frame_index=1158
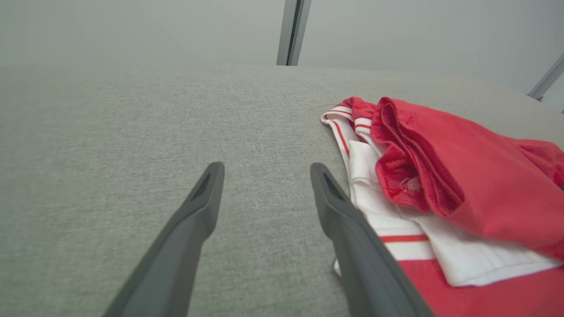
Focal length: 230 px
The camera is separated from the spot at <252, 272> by 0.11 metres.
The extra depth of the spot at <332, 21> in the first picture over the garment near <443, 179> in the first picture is 0.46 metres.
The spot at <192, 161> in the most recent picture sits 0.16 metres from the camera.
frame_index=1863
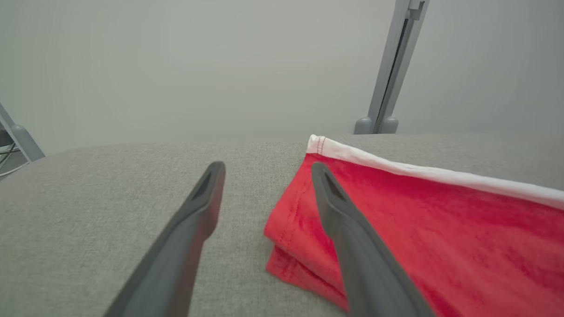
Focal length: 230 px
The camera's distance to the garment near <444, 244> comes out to 0.16 metres.
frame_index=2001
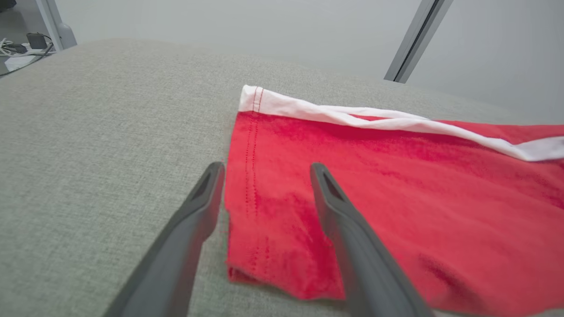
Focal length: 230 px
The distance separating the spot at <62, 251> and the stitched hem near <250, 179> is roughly 0.11 metres.
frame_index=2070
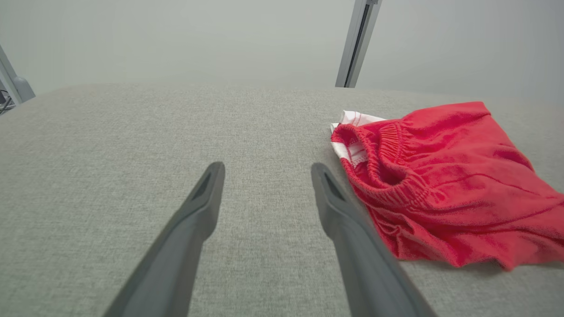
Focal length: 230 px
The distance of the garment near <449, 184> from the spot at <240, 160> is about 0.16 metres.
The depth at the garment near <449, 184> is 0.15 metres.
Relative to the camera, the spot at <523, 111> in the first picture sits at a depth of 0.33 metres.
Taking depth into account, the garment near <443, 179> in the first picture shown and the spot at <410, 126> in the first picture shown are 0.05 metres apart.
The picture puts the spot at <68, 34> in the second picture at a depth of 0.45 metres.
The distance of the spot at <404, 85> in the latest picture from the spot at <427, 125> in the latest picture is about 0.60 metres.
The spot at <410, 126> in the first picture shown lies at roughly 0.16 metres from the camera.
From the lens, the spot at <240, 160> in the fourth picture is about 0.21 metres away.
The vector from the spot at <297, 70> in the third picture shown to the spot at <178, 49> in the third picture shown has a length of 0.17 metres.
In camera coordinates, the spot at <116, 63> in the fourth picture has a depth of 0.62 metres.
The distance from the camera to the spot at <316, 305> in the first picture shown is 0.11 metres.
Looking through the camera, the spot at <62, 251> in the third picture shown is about 0.11 metres away.
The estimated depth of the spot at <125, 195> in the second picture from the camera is 0.22 metres.
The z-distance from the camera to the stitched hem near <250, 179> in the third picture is 0.16 metres.
